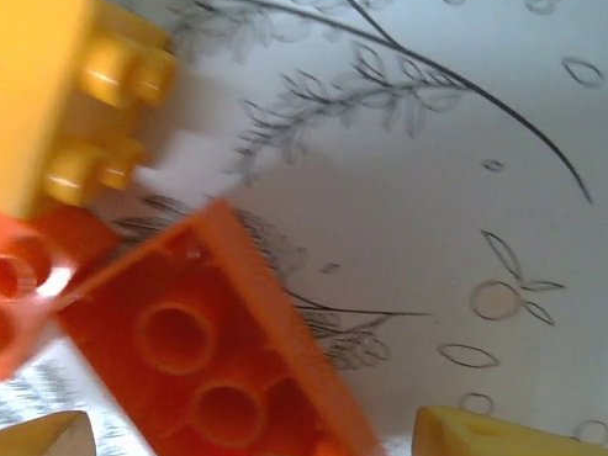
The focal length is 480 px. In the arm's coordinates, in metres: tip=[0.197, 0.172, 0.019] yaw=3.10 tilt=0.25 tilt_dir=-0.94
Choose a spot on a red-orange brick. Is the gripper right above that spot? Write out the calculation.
Red-orange brick: at (233, 409)
Where the gripper would land: (253, 430)
Offset right in the image: about -0.003 m
Offset up in the image: about 0.008 m
Image right, in the arm's axes = (cos(yaw), sin(yaw)) = (cos(3.10), sin(3.10)) = (-0.999, 0.042)
Image up, in the arm's axes = (-sin(yaw), cos(yaw)) = (-0.042, -0.999)
Move = offset right * image right + offset up * image up = -0.003 * (-0.999, 0.042) + 0.008 * (-0.042, -0.999) = (0.003, -0.008) m
New position = tip + move = (0.197, 0.172) + (0.003, -0.008) = (0.200, 0.164) m
Length of the move = sqrt(0.003^2 + (-0.008)^2) = 0.009 m
Lined up (within 0.02 m)? 0.009 < 0.02, so yes
